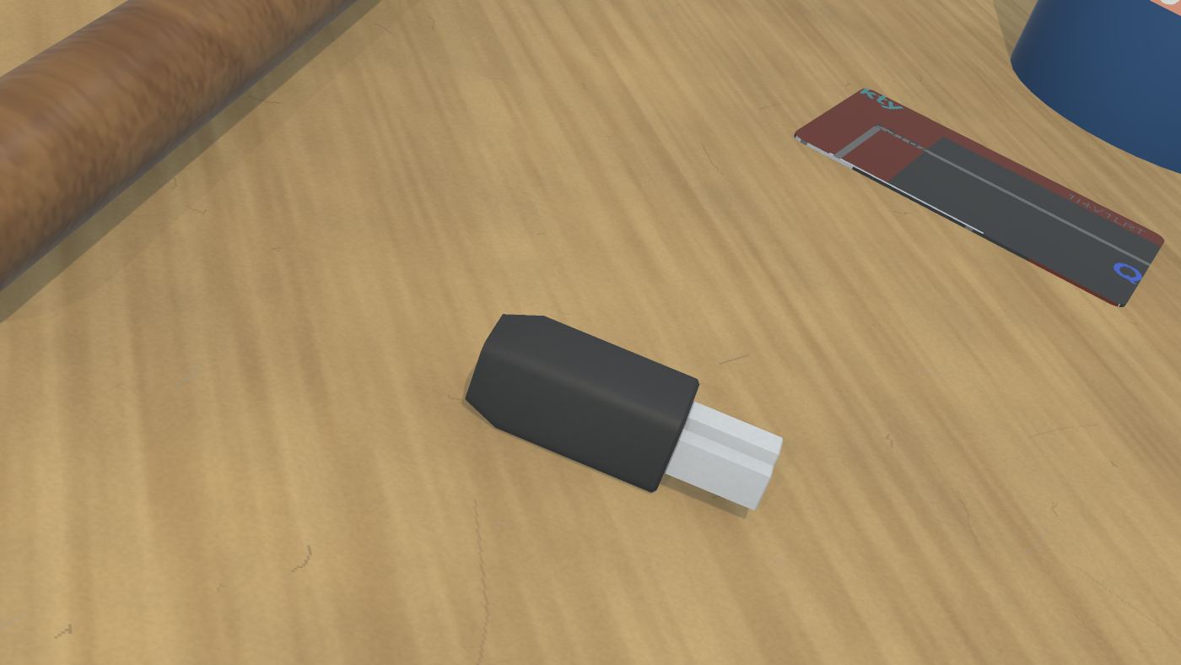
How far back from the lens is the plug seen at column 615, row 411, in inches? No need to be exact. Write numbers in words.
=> nine inches
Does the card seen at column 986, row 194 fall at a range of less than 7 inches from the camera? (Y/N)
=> N
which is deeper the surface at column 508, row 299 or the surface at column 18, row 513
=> the surface at column 508, row 299
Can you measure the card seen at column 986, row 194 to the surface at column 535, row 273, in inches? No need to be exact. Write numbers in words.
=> six inches
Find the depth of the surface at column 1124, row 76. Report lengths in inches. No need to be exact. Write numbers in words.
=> eighteen inches
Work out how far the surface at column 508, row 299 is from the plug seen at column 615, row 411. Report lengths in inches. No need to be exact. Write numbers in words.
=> two inches
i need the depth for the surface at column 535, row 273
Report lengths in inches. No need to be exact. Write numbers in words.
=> eleven inches
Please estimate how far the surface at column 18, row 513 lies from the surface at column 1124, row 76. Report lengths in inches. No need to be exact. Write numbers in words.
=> thirteen inches
